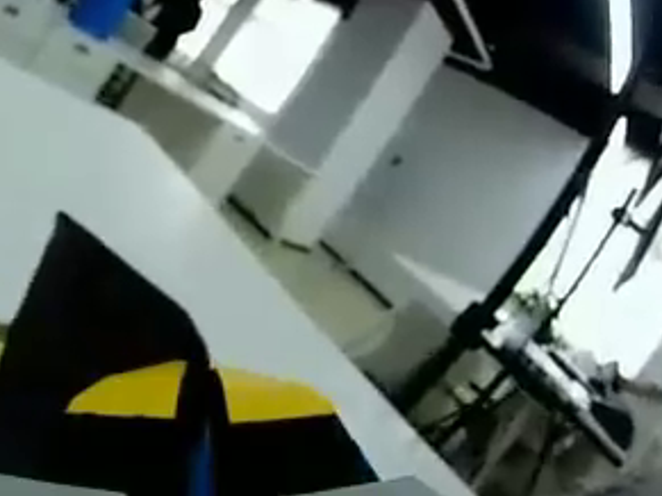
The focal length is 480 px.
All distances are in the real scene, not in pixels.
Between the point at (508, 201) and the point at (3, 119), the distance is 4.5m.
In camera coordinates, the point at (310, 242) has a depth of 4.8m.
Seen from the camera, the point at (331, 178) lies at a depth of 4.4m.
The distance between the lens and the point at (415, 17) is 4.1m.
The distance between the lens and the point at (224, 390) is 0.1m.
Between the point at (310, 242) and the point at (137, 103), the distance is 2.2m.
The distance of the point at (224, 390) from the point at (415, 17) is about 4.6m.
From the lens, the point at (137, 103) is about 3.2m away.
